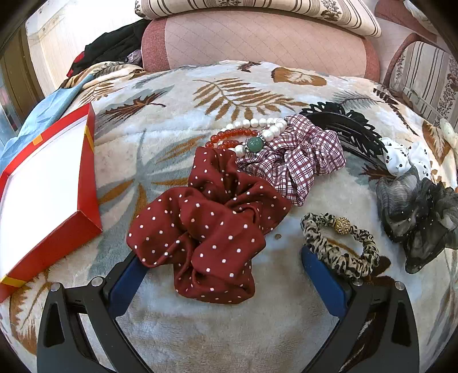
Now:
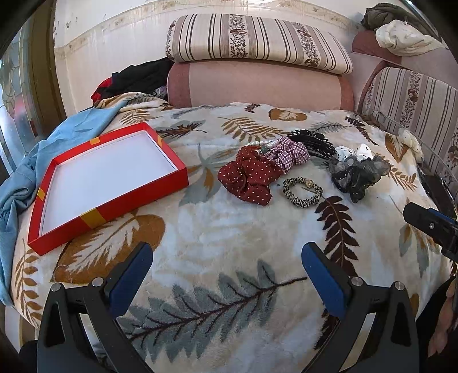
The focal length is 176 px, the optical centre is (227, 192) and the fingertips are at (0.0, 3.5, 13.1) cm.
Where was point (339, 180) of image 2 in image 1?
[394, 223]
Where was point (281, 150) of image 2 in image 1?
[291, 146]
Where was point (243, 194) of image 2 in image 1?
[183, 286]
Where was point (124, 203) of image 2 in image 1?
[31, 263]
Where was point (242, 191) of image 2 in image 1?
[181, 280]
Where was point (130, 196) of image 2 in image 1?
[32, 257]
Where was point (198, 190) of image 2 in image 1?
[118, 243]
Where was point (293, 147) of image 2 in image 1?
[317, 139]
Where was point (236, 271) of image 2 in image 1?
out of view
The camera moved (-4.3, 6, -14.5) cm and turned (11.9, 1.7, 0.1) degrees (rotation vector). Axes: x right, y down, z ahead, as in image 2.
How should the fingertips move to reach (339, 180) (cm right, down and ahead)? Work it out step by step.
Same point in image 1: (394, 223)
Lens distortion: too large to triangulate
Estimated depth: about 23.2 cm
Right of the camera: about 17.2 cm
Down from the camera: about -1.9 cm
Offset = (right, down, depth) - fingertips = (17.2, -1.9, 23.2) - (0.0, 3.5, 13.1) = (17.2, -5.4, 10.1) cm
Between the fingers? no
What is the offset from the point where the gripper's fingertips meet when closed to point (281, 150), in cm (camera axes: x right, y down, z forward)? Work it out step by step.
Same point in image 1: (291, 146)
Lens distortion: small
With the camera's turn undone = (291, 146) rotated by (-11.9, -1.7, -0.1) degrees = (283, 184)
Shift in y = 184 - 150 = 34 px
Pixels from centre = 184 - 192 = -8 px
Depth = (focal length * move down - pixels from centre * move ahead) / shift = (176 * 6 - (-8) * (-14.5)) / 34 = (1056 - 116) / 34 = 940 / 34 = 27.6 cm
Right of the camera: about 8.8 cm
Down from the camera: about -6.9 cm
Offset = (right, down, depth) - fingertips = (8.8, -6.9, 27.6) - (0.0, 3.5, 13.1) = (8.8, -10.4, 14.5) cm
Between the fingers? no
